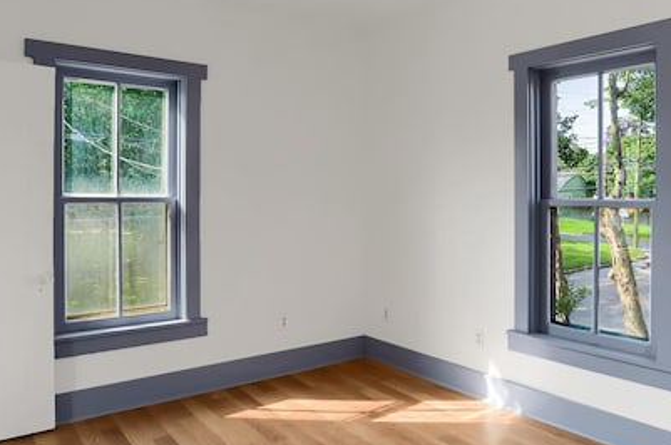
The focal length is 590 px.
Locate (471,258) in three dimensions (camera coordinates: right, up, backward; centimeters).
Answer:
(99, -26, -421)

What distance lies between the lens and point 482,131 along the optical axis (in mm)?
4043

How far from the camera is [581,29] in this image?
11.0 feet

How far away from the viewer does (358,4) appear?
14.6ft

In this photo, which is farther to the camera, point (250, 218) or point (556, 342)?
point (250, 218)

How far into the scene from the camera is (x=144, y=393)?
4173 millimetres

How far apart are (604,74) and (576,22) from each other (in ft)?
1.18

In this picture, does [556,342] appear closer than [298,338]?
Yes

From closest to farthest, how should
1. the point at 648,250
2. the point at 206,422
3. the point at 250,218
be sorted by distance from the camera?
the point at 648,250, the point at 206,422, the point at 250,218

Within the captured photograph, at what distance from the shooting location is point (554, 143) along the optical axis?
372cm

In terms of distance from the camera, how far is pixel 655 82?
3.10 meters

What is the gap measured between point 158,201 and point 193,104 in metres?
0.74

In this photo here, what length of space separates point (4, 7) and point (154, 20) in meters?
0.88

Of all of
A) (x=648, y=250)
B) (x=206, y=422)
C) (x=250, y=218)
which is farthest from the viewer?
(x=250, y=218)

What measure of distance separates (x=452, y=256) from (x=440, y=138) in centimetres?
91

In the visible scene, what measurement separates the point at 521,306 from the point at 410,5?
243 centimetres

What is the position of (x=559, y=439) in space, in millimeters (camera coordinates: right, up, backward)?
(1328, -1279, -3418)

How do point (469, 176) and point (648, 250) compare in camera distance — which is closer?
point (648, 250)

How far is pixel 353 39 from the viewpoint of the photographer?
507 centimetres

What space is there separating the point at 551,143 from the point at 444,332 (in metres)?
1.63

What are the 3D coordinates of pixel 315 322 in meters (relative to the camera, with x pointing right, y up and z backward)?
(-0.16, -0.83, -4.98)

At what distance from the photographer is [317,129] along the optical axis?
16.1 ft

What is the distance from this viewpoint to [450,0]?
167 inches
